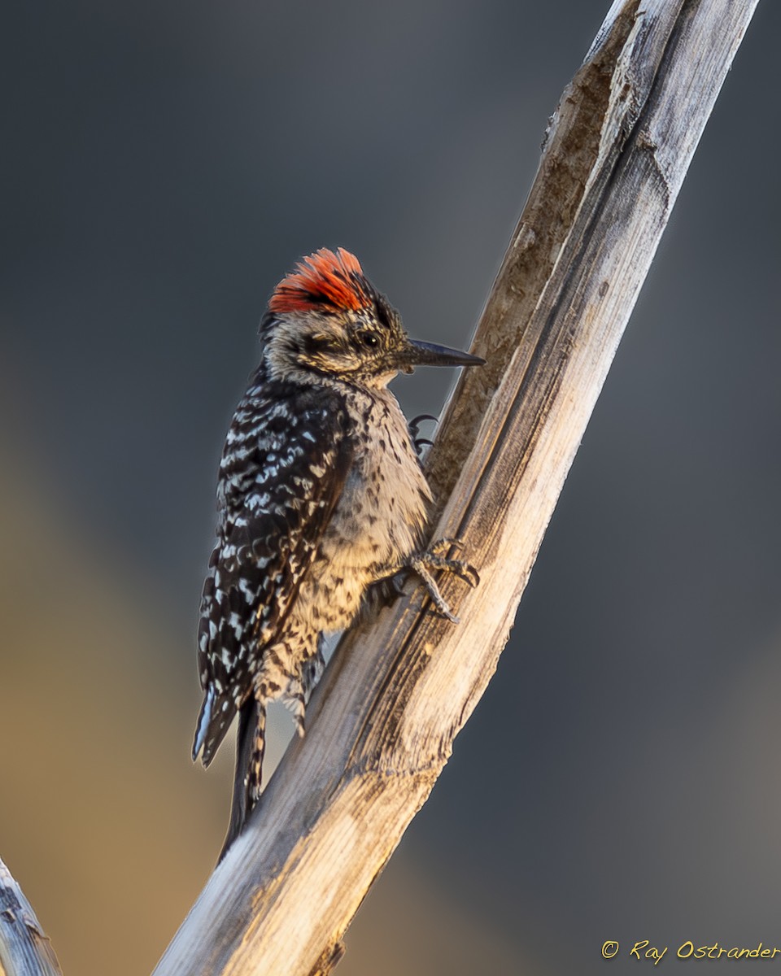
What width must the gripper clear to close on the woodpecker at pixel (309, 502)?
7.0 cm.
From end to end, how long is the woodpecker at pixel (309, 502)?
15.7 cm.
